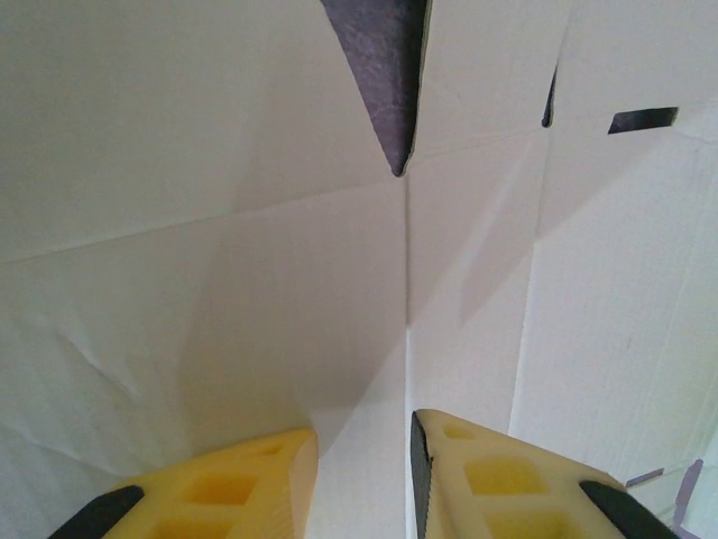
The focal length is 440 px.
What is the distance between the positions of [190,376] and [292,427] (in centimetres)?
2.5

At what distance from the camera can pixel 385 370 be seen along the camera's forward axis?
9.6cm

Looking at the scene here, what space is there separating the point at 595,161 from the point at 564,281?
1.23 inches

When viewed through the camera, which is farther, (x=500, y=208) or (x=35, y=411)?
(x=500, y=208)

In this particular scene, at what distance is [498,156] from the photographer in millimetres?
89

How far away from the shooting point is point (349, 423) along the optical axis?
0.10 m

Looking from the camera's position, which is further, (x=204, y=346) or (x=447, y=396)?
(x=447, y=396)

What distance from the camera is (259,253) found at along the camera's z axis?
0.237 feet

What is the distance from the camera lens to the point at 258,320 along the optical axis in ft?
0.25

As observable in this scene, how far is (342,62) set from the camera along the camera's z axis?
67mm

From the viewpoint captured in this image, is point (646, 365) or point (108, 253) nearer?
point (108, 253)

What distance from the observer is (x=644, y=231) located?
0.12 metres

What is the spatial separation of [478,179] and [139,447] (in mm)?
80

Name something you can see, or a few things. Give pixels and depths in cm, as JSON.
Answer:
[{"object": "card", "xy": [247, 281], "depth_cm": 7.3}]

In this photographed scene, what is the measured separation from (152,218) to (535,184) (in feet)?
0.26

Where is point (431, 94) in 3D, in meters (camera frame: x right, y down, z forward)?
(0.014, -0.031, 0.077)

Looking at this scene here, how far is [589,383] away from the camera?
14.2 centimetres

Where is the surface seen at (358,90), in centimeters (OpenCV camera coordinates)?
(0.1, -2.9, 7.0)
